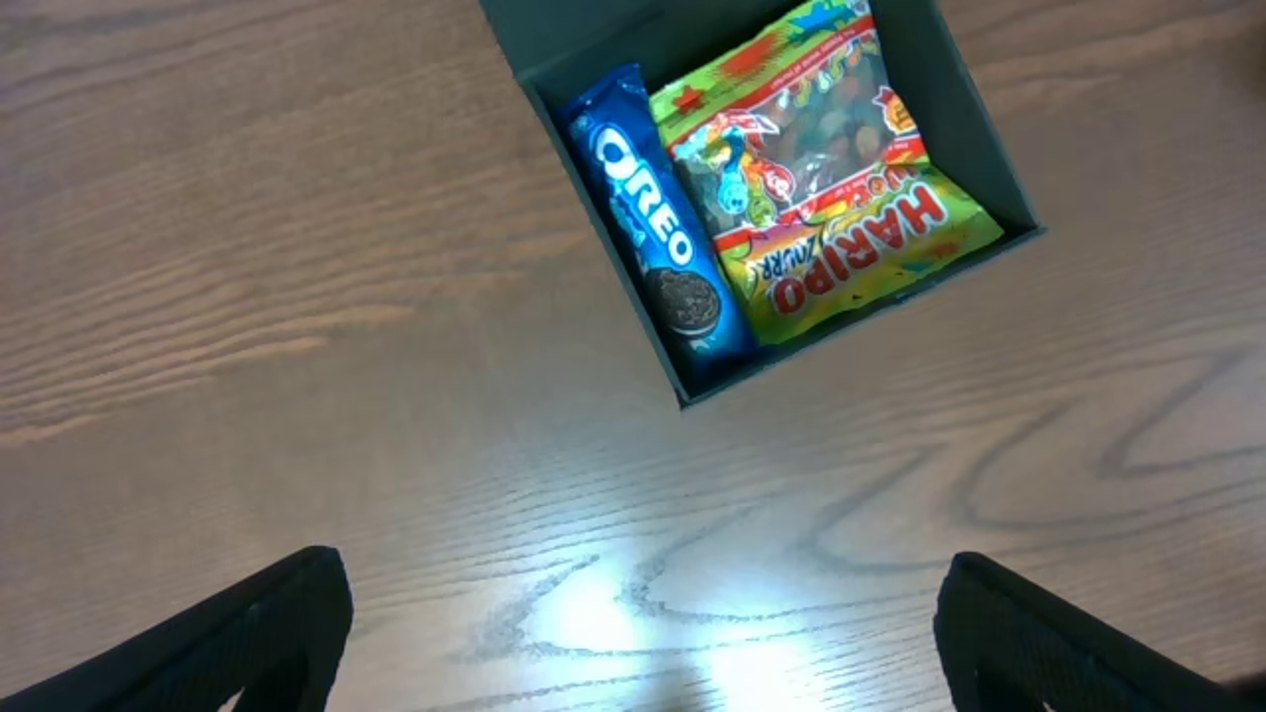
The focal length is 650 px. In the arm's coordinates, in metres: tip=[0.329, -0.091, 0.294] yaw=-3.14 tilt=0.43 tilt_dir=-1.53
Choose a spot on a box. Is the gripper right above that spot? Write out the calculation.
Box: pixel (568, 38)
Spot straight below the gripper: (645, 398)
Gap right in the picture ≈ -0.038 m
Gap up in the picture ≈ 0.180 m
Picture right, in the arm's axes = (cos(yaw), sin(yaw)) = (cos(-3.14), sin(-3.14)) = (-1.000, -0.002)
Picture up, in the arm's axes = (-sin(yaw), cos(yaw)) = (0.002, -1.000)
Move = gap right * picture right + gap up * picture up = -0.038 * (-1.000, -0.002) + 0.180 * (0.002, -1.000) = (0.038, -0.180) m
New position = tip + move = (0.329, -0.091) + (0.038, -0.180) = (0.367, -0.271) m
Length of the move = sqrt(0.038^2 + (-0.180)^2) = 0.184 m
Lined up (within 0.02 m)? 0.184 >= 0.02, so no
